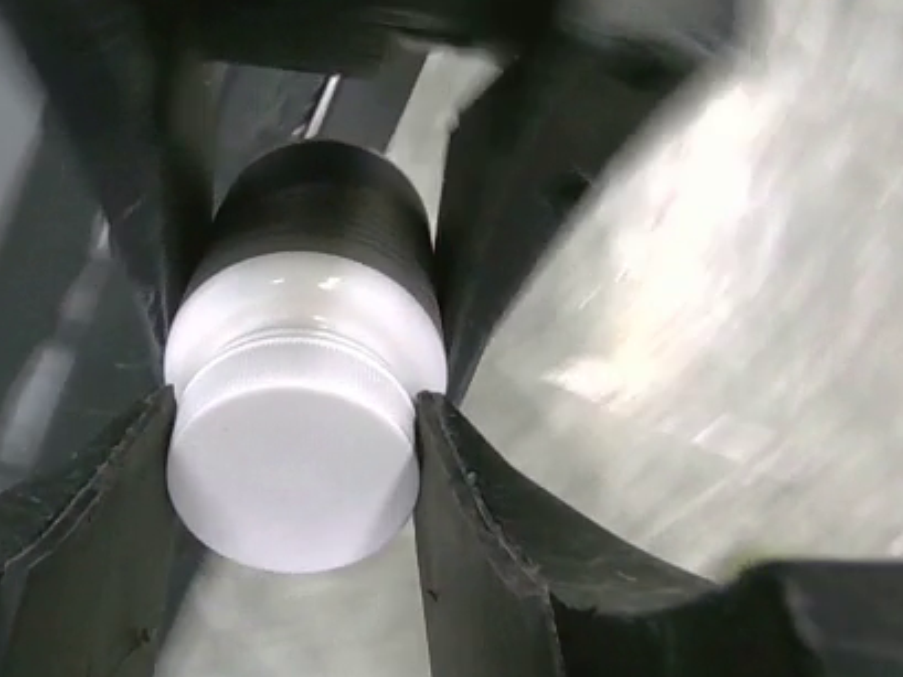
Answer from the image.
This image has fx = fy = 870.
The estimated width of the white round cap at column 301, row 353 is 1.4 in.
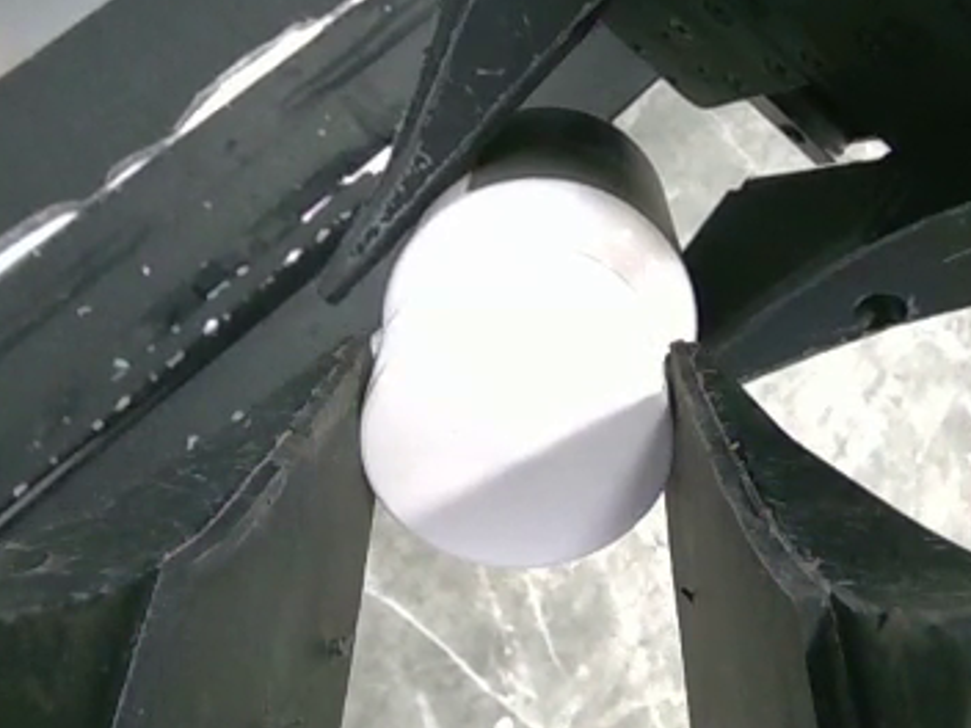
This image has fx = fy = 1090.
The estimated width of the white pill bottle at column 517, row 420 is 1.4 in.
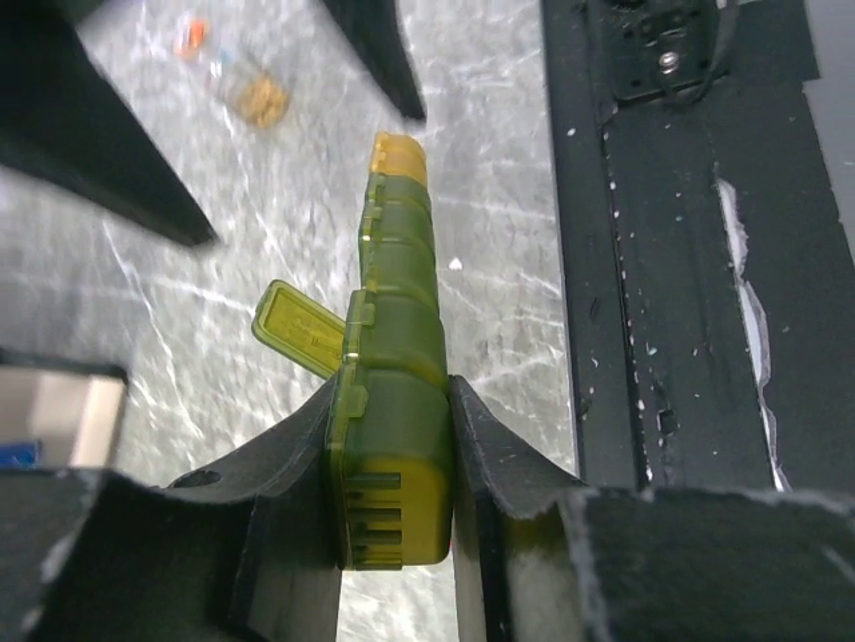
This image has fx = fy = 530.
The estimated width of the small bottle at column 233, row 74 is 1.8 in.
